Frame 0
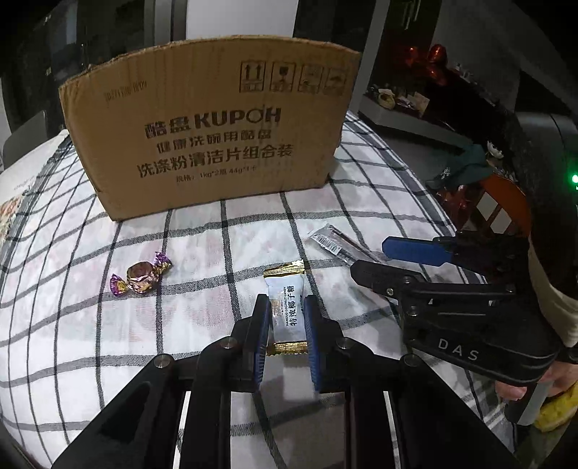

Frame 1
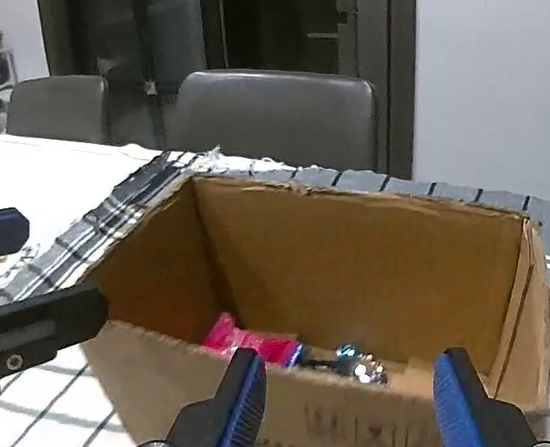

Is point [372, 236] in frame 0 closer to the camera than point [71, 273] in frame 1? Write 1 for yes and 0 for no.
1
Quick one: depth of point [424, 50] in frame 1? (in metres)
1.250
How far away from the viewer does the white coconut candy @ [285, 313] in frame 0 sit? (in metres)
0.119
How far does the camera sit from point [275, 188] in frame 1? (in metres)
0.320
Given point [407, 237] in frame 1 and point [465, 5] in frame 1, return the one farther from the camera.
point [465, 5] in frame 1
